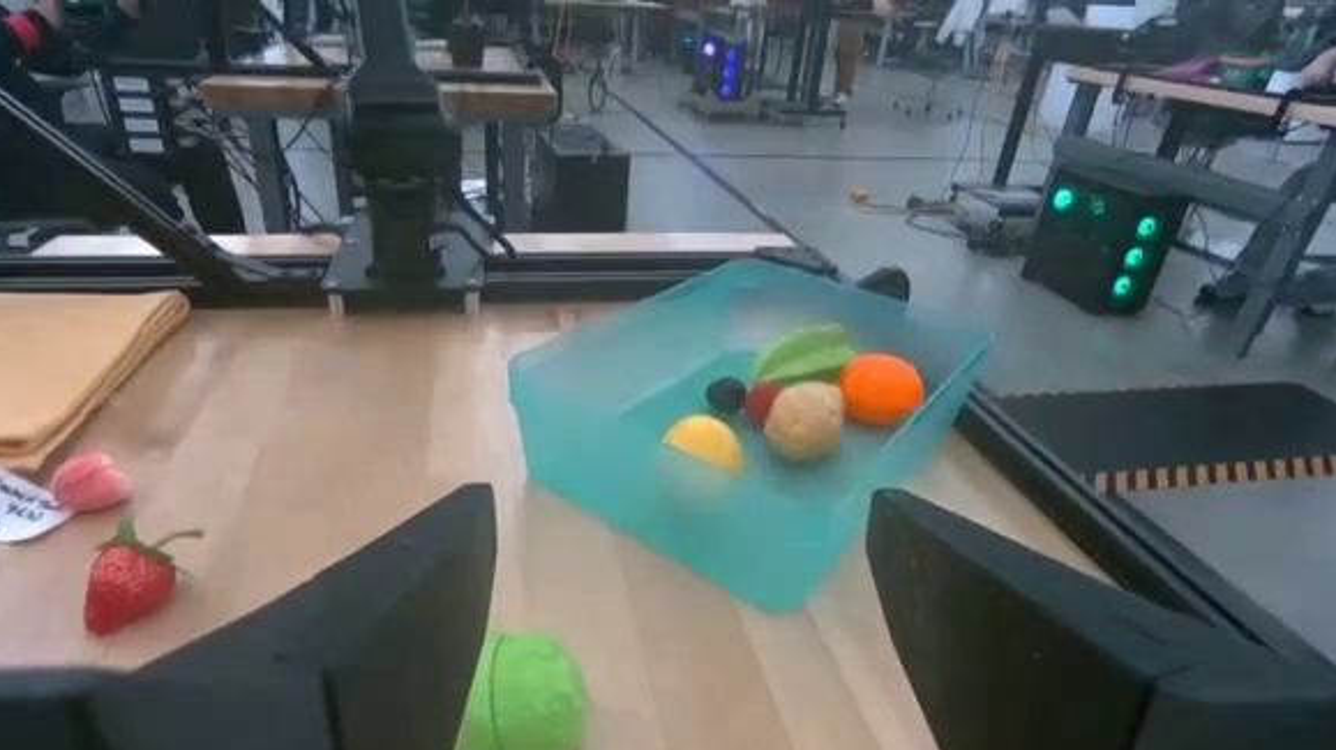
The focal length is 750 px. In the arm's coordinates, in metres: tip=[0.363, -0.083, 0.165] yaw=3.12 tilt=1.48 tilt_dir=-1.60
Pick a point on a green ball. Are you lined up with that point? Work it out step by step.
Green ball: at (522, 730)
Going straight down, the gripper lands: below the image
Gap right in the image ≈ -0.035 m
Gap up in the image ≈ 0.088 m
Image right, in the arm's axes = (cos(yaw), sin(yaw)) = (cos(3.12), sin(3.12)) = (-1.000, 0.022)
Image up, in the arm's axes = (-sin(yaw), cos(yaw)) = (-0.022, -1.000)
Move = gap right * image right + gap up * image up = -0.035 * (-1.000, 0.022) + 0.088 * (-0.022, -1.000) = (0.033, -0.089) m
Target = tip + move = (0.363, -0.083) + (0.033, -0.089) = (0.396, -0.172) m
Distance to move = sqrt(0.033^2 + (-0.089)^2) = 0.095 m
Lined up (within 0.02 m)? 0.095 >= 0.02, so no
